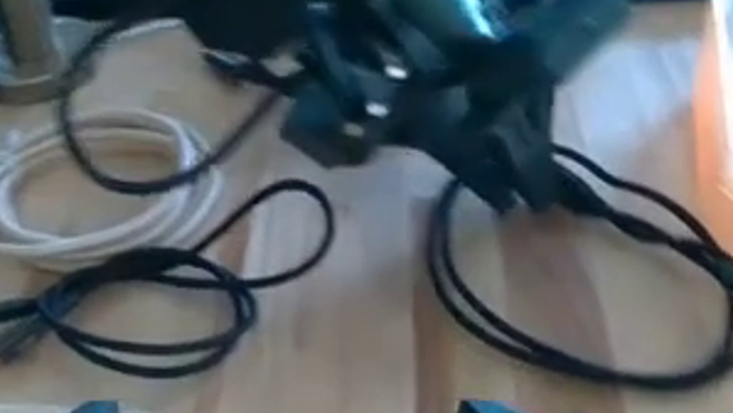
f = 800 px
How far back from the lens is point (544, 28) in centimeters? Digits only.
Answer:
34.7
What margin of depth does point (655, 109) have over point (483, 77) in centimeters? Digits only.
Answer:
16.3
So how far away from us is point (13, 308) in this picture in centimeters? Digits only.
Answer:
36.8
